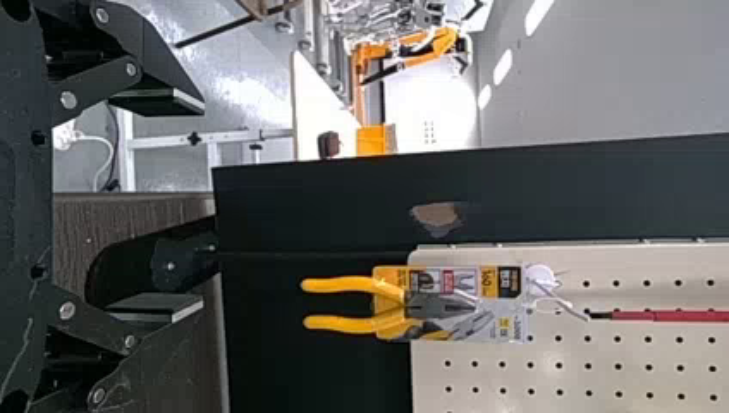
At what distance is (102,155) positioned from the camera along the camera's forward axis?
1.279 metres

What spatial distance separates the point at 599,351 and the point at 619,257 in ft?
0.334

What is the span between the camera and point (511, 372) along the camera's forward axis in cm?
39.9

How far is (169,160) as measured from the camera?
60.63 inches

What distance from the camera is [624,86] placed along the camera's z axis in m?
1.936

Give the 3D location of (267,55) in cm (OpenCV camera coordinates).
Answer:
(-64.3, -98.5, 244.3)

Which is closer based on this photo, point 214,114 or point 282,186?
point 282,186

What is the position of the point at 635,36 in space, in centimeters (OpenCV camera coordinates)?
(138.3, -86.2, 188.5)

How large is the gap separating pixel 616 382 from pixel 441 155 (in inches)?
12.08

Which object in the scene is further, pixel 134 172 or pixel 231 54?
pixel 231 54

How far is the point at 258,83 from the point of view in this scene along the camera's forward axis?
2302 mm

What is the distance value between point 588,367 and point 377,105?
18.354 feet

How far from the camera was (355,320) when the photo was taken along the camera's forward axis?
0.351 metres

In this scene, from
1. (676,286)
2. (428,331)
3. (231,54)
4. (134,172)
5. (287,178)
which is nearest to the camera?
(428,331)

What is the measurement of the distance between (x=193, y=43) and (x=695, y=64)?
2089 mm

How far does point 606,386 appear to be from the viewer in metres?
0.386

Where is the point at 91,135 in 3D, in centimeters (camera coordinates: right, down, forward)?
(-92.1, -23.7, 124.4)

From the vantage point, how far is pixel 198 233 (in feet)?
1.545

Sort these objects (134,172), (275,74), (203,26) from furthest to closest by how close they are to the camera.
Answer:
(275,74)
(203,26)
(134,172)

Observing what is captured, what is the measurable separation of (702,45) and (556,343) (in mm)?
1786

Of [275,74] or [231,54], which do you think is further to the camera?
[275,74]

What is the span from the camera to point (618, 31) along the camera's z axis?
202.8 centimetres

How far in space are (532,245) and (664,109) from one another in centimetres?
177.5
